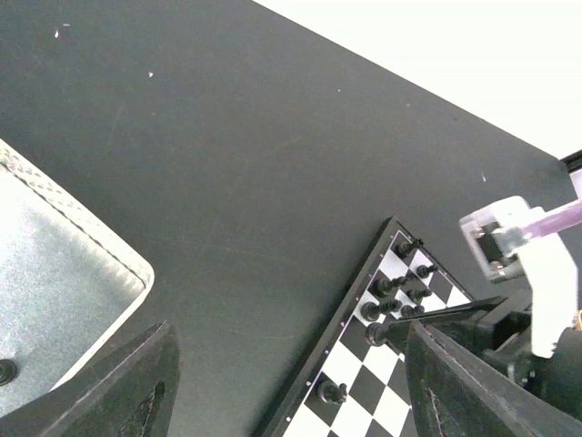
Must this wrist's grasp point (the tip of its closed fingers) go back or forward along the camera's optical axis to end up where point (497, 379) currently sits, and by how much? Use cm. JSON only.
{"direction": "back", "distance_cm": 3.2}

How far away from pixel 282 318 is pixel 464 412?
26.7 centimetres

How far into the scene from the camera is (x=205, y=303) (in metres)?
0.297

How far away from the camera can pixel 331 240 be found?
38.4 centimetres

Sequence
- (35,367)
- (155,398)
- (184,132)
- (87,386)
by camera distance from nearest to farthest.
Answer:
(87,386) → (155,398) → (35,367) → (184,132)

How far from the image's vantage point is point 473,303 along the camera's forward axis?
23.7 centimetres

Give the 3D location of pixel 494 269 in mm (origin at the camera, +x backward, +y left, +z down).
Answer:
(-184, -105, 25)

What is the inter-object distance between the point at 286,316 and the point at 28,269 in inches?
8.01

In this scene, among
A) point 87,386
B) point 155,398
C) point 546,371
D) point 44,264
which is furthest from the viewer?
point 44,264

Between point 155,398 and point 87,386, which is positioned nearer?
point 87,386

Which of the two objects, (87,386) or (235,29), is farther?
(235,29)

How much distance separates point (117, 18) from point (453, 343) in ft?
1.425

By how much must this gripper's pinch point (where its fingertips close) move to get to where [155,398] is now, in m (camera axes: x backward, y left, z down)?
(0.013, 0.033, 0.008)

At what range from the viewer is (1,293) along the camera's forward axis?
0.236 m

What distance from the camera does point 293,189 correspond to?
0.387 metres

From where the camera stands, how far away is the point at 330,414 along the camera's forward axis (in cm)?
29.3

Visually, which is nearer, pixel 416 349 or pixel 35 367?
pixel 416 349

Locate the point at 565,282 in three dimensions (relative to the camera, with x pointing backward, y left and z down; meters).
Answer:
(-0.172, -0.133, 0.030)

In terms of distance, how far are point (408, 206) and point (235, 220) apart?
241mm

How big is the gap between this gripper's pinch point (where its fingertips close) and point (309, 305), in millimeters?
251

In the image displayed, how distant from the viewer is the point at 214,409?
269 mm

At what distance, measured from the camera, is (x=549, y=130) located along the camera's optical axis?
0.732 m

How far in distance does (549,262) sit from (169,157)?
0.985ft

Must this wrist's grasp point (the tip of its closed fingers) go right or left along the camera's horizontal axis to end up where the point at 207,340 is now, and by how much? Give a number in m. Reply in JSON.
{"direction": "left", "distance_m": 0.069}

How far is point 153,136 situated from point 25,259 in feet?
0.488

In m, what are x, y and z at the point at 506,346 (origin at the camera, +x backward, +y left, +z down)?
(-0.174, -0.105, 0.062)

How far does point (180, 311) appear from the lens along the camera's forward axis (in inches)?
11.23
